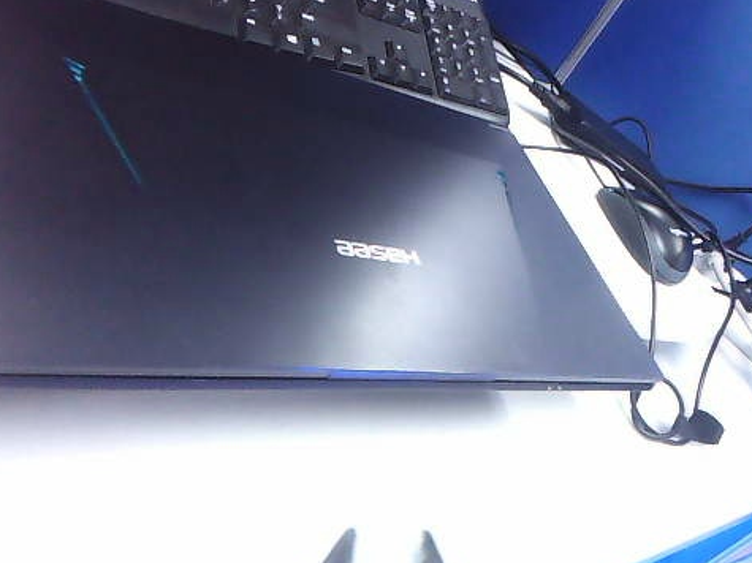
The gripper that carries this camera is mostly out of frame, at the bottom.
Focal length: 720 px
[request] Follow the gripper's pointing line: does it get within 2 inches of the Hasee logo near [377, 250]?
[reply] no
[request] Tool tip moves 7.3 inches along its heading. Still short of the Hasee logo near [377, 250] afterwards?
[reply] yes
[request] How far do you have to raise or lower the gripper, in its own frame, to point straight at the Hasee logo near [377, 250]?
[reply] down: 3.7 inches
